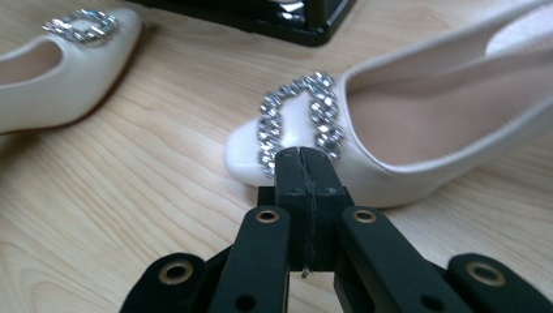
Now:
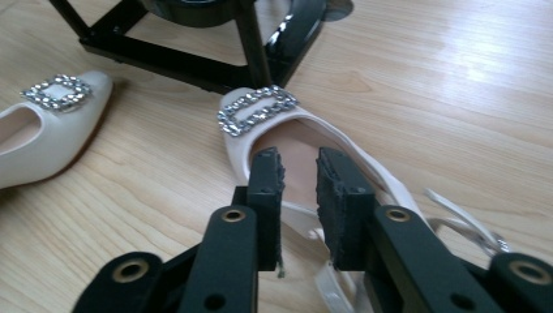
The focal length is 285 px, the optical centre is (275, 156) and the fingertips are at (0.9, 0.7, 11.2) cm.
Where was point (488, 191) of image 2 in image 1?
out of view
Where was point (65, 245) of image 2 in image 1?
[87, 194]
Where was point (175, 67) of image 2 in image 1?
[211, 6]
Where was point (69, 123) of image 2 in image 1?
[94, 58]
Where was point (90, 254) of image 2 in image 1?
[114, 205]
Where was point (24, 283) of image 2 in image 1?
[41, 233]
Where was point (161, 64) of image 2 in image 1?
[194, 4]
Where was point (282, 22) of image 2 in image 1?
out of view
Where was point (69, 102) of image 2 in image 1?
[95, 34]
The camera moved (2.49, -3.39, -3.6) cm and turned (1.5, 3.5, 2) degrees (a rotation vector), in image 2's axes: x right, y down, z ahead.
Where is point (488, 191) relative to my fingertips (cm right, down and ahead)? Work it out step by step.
Match in image 1: out of view, so can't triangulate
Estimated depth ≈ 19.0 cm
Right of the camera ≈ 14.4 cm
Down from the camera ≈ 2.4 cm
From the fingertips = (right, down, depth) − fingertips = (14.4, 2.4, 19.0) − (0.9, 0.7, 11.2) = (13.5, 1.7, 7.8) cm
Between the fingers? no
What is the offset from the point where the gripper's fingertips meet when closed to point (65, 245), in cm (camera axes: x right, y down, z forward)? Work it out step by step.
Match in image 1: (87, 194)
Lens distortion: small
Corrected for the turn = (87, 194) rotated by (-1.5, -3.5, -2) degrees = (62, 211)
Parallax in y = 211 − 245 = -34 px
Pixels from centre = 211 − 156 = 55 px
Depth = (focal length × move down − pixels from centre × move ahead) ÷ parallax = (285 × (-3.39) − 55 × (-3.6)) ÷ (-34) = (-966.15 − (-198)) ÷ (-34) = -768.15 ÷ (-34) = 22.6 cm
Right of the camera ≈ -16.9 cm
Down from the camera ≈ 7.2 cm
From the fingertips = (right, down, depth) − fingertips = (-16.9, 7.2, 22.6) − (0.9, 0.7, 11.2) = (-17.8, 6.5, 11.4) cm
Between the fingers? no
